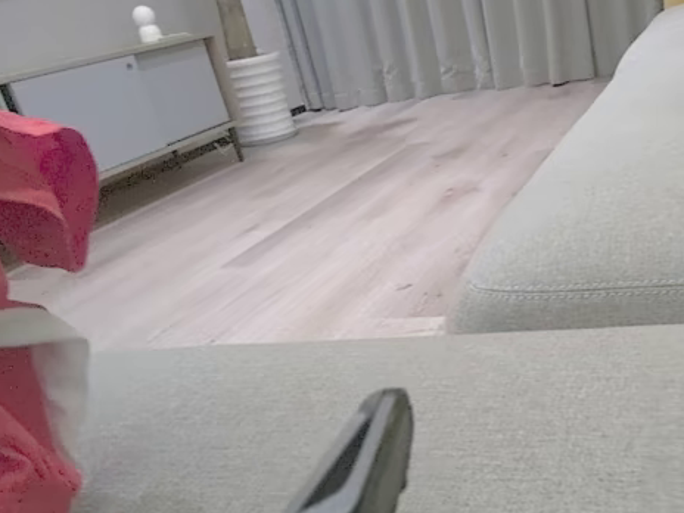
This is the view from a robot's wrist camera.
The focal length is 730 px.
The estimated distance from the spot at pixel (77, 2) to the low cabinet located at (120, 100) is 0.57 meters.
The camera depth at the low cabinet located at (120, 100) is 2.73 meters.
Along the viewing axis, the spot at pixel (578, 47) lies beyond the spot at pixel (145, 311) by 1.69 meters.
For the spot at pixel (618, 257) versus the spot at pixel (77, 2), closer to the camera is the spot at pixel (618, 257).
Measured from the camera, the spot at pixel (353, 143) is 3.15 meters away.
